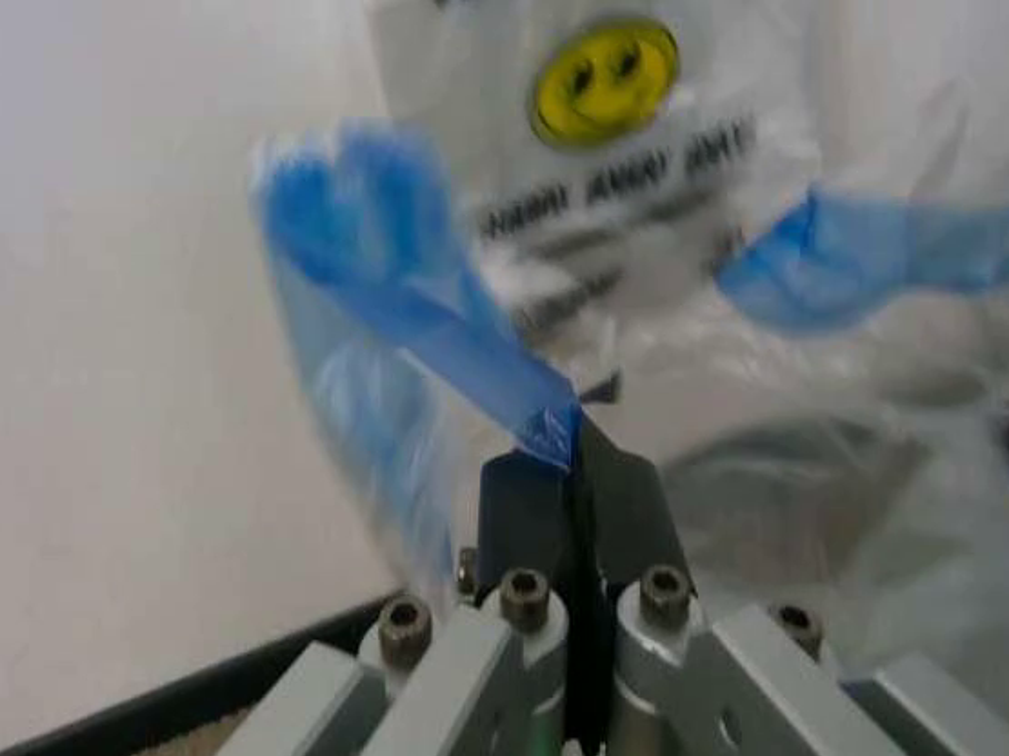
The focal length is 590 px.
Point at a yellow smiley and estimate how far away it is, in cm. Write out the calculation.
Pixel: (608, 80)
Opposite edges: (531, 119), (676, 47)
Apparent size = √((676 − 531)² + (119 − 47)²) = 162 px
Actual size ≈ 11.4 cm
Depth = focal length × actual size / apparent size = 590 × 11.4 / 162 = 41.5 cm
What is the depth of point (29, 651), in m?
0.531
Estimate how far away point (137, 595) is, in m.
0.535
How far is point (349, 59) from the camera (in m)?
0.422
